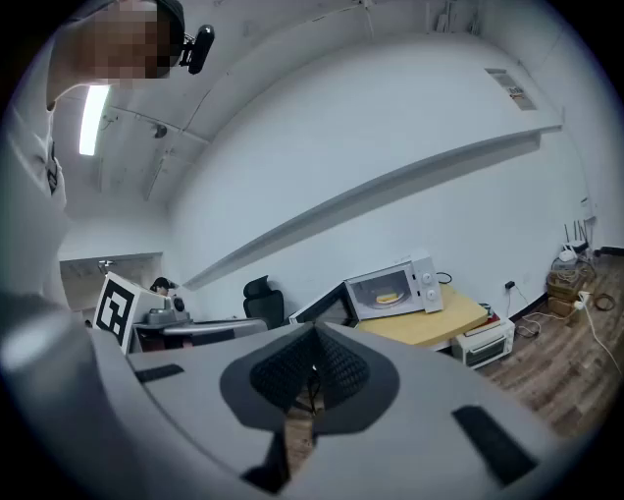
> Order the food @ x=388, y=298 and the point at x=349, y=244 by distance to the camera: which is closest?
the food @ x=388, y=298
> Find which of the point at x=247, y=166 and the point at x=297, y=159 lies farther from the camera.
the point at x=247, y=166
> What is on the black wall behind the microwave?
The wall is white, not black.
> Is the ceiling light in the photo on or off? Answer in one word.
On
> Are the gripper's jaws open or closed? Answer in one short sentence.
The gripper's fingers look closed, with their tips together.
